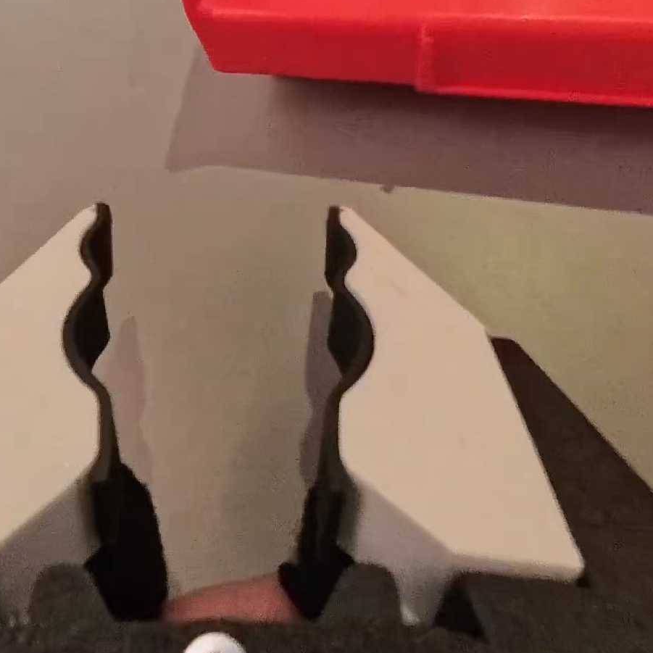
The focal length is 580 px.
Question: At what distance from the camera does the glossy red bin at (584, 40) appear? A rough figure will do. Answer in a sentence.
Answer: Relative to the camera, the glossy red bin at (584, 40) sits at a depth of 6 inches.

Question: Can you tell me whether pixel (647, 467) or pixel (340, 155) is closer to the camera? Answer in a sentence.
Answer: Comparing pixel (647, 467) with pixel (340, 155), the nearer to the camera is pixel (647, 467).

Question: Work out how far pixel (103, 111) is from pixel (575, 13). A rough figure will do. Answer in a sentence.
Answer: Between pixel (103, 111) and pixel (575, 13), the distance is 6 inches.

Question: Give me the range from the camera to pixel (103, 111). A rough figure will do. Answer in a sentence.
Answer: The z-distance from the camera to pixel (103, 111) is 8 inches.

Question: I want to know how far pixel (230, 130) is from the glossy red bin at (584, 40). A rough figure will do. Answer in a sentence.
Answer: A string stretched from pixel (230, 130) to the glossy red bin at (584, 40) would measure 4 inches.

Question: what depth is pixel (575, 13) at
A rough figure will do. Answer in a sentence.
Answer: Pixel (575, 13) is at a depth of 6 inches.

